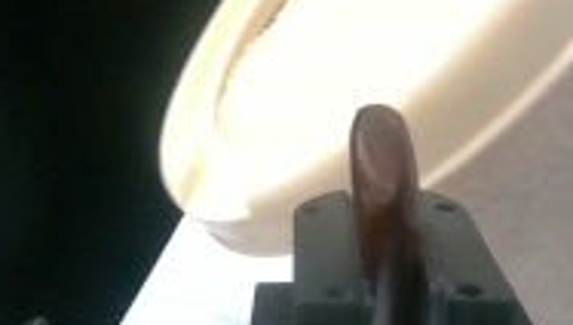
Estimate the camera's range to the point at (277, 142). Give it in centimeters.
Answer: 16.9 cm
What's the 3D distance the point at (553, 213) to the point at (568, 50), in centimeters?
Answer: 5.0 cm
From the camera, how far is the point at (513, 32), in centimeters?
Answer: 13.6 cm
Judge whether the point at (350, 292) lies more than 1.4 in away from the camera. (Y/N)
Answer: Y
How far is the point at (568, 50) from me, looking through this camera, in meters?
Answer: 0.138 m
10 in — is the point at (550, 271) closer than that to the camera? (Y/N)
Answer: Y
